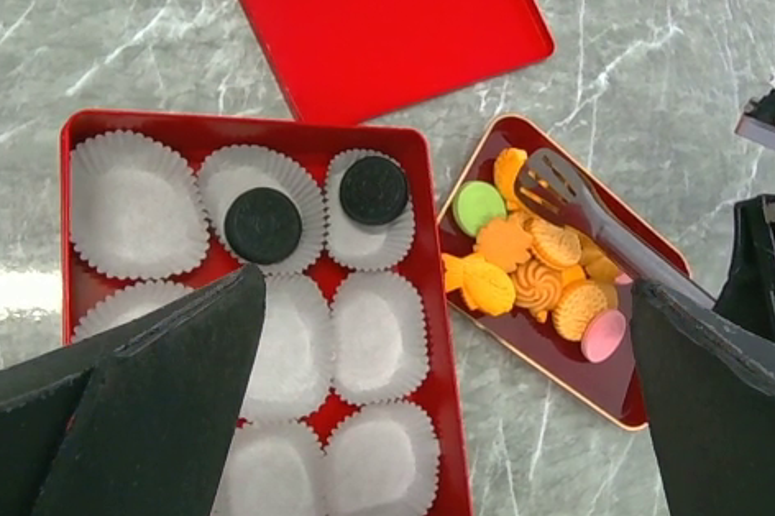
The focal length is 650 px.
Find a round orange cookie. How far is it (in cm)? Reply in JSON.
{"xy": [536, 281], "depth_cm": 47.2}
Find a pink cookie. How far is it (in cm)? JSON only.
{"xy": [601, 337], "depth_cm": 49.9}
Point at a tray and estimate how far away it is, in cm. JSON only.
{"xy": [194, 133], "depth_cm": 36.0}
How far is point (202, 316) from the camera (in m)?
0.117
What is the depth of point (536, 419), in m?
0.476
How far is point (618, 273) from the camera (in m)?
0.517
